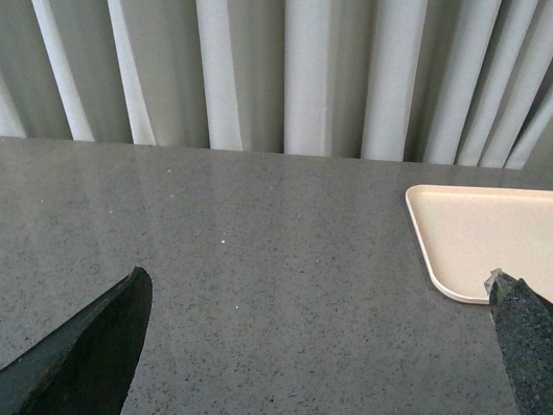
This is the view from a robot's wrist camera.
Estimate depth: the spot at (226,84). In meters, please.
0.639 m
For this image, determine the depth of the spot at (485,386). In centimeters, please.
34.2 cm
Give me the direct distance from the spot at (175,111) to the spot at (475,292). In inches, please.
21.0 in
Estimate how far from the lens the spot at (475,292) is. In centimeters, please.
43.3 cm
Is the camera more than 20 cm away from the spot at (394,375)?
yes
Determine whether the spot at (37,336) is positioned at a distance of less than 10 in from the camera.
no
